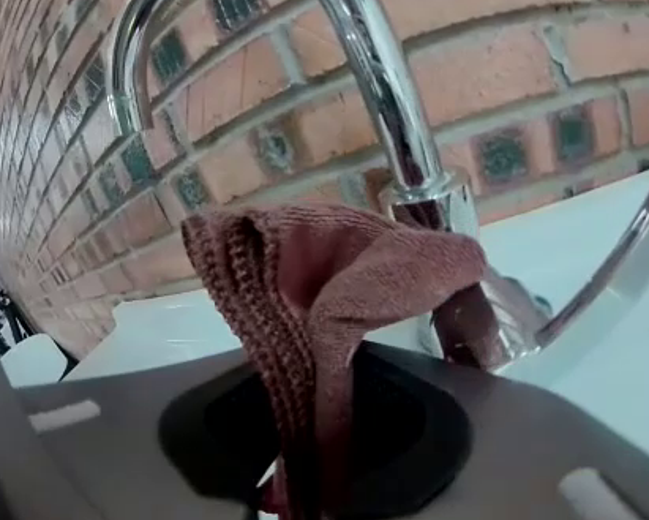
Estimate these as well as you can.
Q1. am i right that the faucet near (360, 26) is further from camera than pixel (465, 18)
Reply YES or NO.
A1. NO

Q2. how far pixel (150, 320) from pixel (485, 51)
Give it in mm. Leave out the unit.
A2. 492

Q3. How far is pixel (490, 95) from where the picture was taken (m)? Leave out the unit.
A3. 0.117

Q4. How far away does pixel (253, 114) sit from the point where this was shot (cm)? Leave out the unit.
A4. 16.0

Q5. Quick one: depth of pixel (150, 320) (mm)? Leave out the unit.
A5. 323

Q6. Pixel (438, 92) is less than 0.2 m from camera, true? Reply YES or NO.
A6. YES

